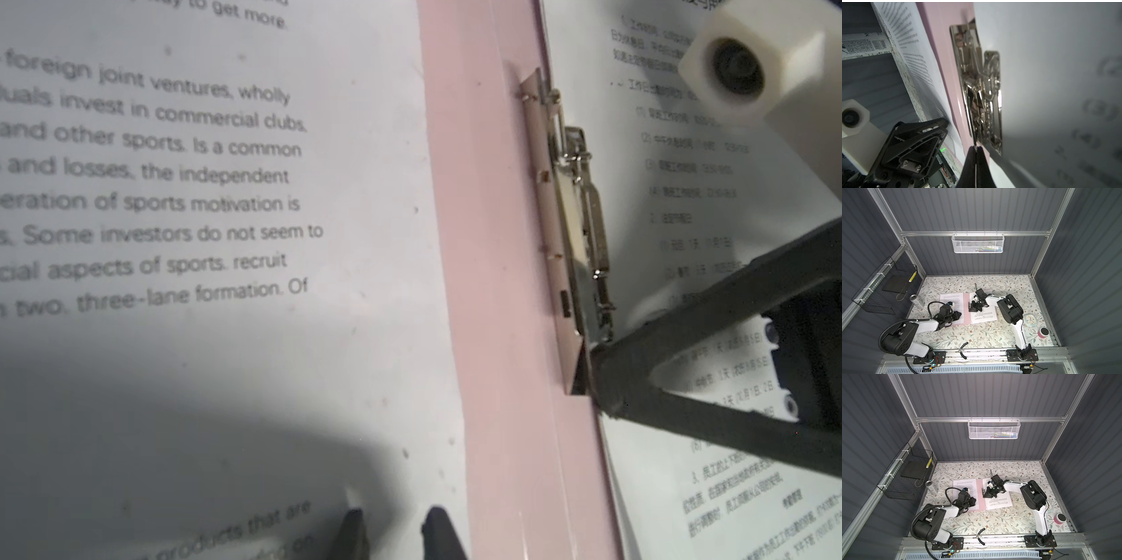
my fingertips and the pale pink folder at x=486, y=222, less than 11 centimetres apart? Answer yes or no.
Yes

